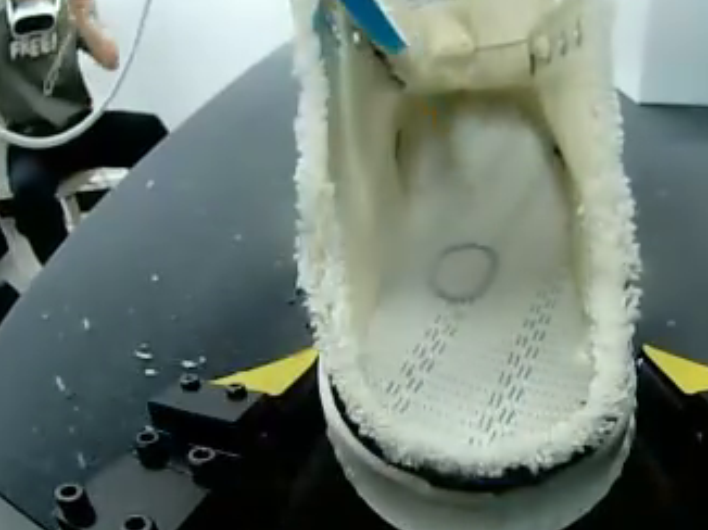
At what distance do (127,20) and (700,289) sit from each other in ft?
6.107

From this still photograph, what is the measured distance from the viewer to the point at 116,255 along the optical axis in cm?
20.7

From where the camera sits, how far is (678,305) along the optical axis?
0.133 m

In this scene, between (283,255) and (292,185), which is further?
(292,185)

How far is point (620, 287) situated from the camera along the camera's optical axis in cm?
7.7

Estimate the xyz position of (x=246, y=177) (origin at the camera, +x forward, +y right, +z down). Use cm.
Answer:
(25.8, -6.3, -4.8)

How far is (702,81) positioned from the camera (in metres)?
0.279

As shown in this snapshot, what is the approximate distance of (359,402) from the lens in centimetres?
7.7

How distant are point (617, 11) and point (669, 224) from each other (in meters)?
0.255

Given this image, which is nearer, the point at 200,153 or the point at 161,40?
the point at 200,153

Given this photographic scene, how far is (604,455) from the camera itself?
0.226ft

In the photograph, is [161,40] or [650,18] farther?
[161,40]

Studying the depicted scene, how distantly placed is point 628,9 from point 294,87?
30.9cm

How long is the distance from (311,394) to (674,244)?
0.157 metres

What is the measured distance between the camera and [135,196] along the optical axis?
10.15 inches

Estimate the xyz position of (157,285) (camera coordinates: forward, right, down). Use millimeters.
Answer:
(184, -85, 11)

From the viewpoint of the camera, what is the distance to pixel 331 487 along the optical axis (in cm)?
10.6
